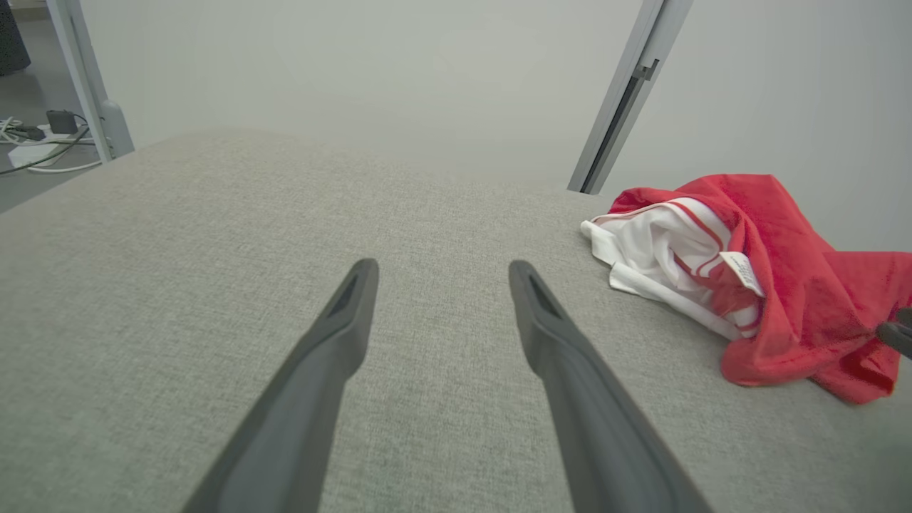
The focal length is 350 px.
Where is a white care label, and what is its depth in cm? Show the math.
Pixel: (736, 258)
Endpoints: (729, 251), (765, 294)
Apparent size = sqrt((765 - 729)^2 + (294 - 251)^2) = 56 px
True size: about 3.2 cm
Distance = focal length * true size / apparent size = 350 * 3.2 / 56 = 20.0 cm
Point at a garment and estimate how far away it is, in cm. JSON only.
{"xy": [710, 246], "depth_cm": 23.3}
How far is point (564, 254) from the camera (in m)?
0.282
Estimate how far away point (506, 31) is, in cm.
57.0
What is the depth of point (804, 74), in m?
0.553
